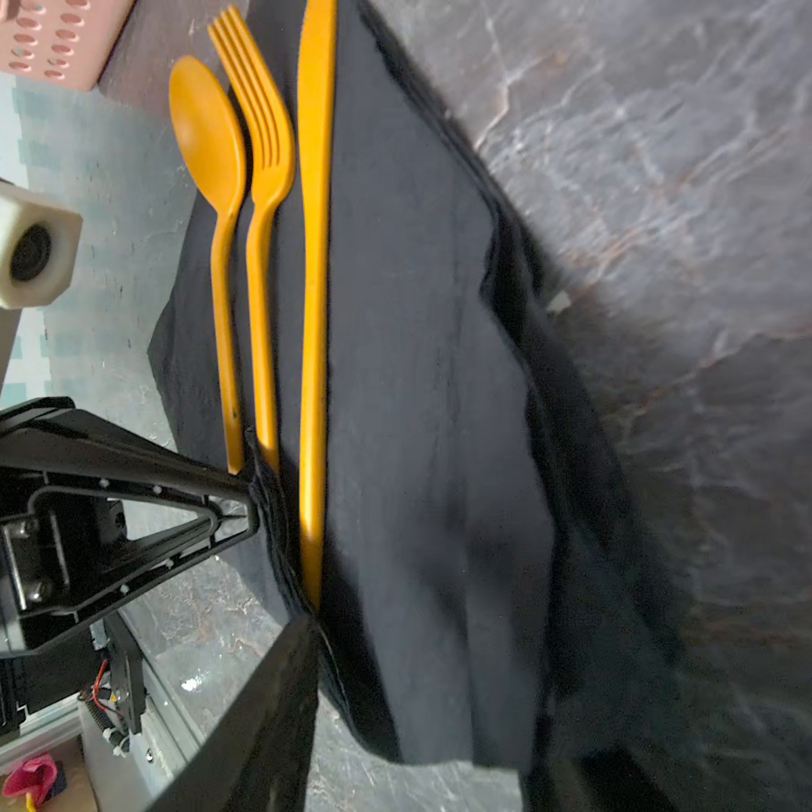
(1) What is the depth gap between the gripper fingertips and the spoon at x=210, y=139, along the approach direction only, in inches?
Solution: About 4.4 in.
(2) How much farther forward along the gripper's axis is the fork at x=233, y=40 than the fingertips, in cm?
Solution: Still 10.6 cm.
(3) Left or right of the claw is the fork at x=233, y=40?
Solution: Left!
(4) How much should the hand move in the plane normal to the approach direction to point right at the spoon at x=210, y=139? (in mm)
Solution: The gripper should go 66 mm to the left and 89 mm up.
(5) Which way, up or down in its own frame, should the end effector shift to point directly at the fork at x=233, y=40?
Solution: In the gripper's frame, pointing straight at the fork at x=233, y=40 requires the gripper to move up.
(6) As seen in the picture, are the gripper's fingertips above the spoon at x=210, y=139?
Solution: No.
